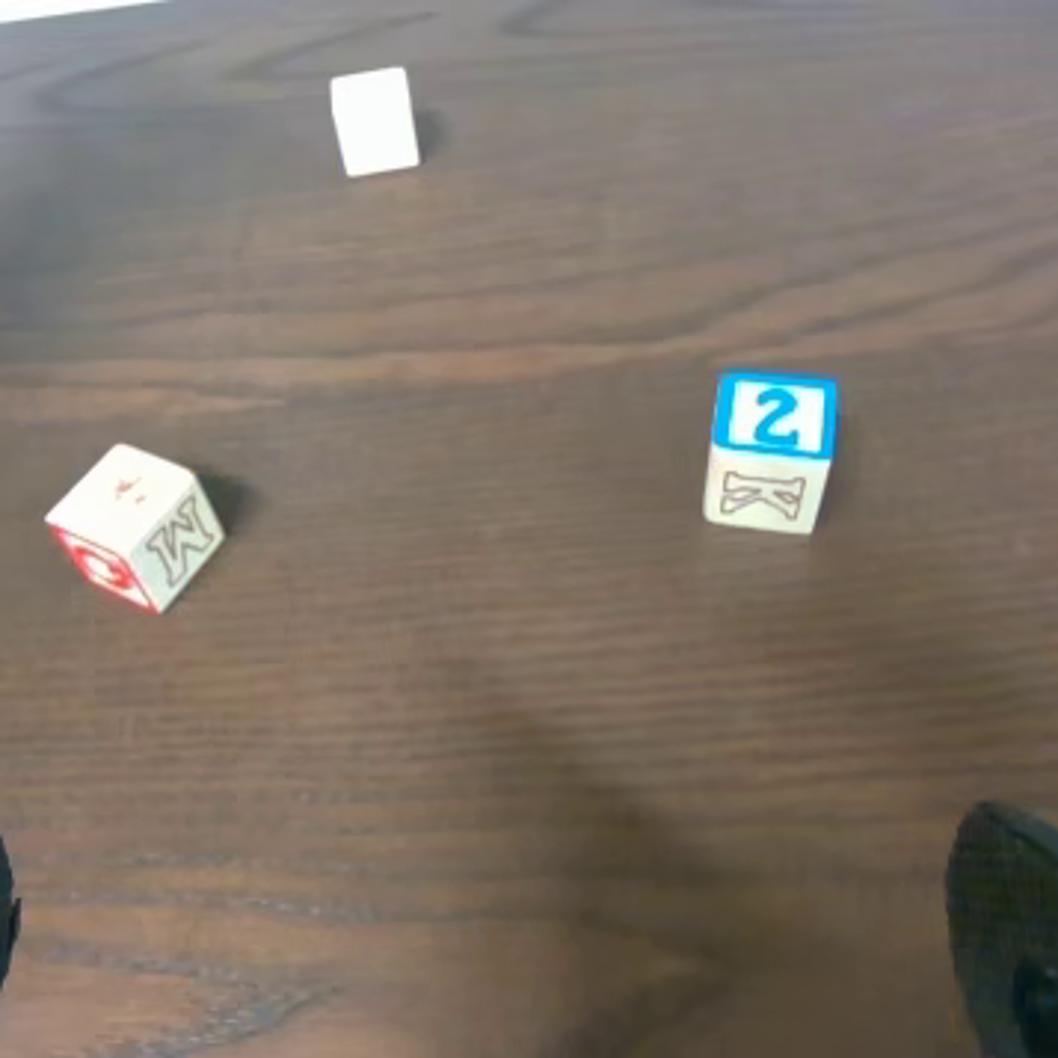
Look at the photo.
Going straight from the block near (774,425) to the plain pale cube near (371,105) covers 23 cm.
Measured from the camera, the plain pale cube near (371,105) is 39 cm away.
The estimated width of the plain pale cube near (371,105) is 3 cm.
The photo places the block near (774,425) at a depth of 25 cm.
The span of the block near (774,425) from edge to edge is 3 cm.
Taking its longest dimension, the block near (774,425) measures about 4 cm.
